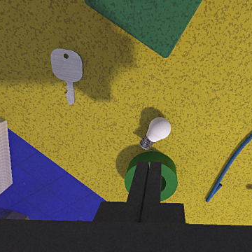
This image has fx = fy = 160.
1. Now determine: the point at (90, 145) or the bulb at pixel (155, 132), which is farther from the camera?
point at (90, 145)
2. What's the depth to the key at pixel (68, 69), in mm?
156
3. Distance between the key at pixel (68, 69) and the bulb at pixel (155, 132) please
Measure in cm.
9.3
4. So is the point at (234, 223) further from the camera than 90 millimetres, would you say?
yes
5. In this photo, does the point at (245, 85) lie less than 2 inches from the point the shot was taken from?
no
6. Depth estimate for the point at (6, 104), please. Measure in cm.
18.8
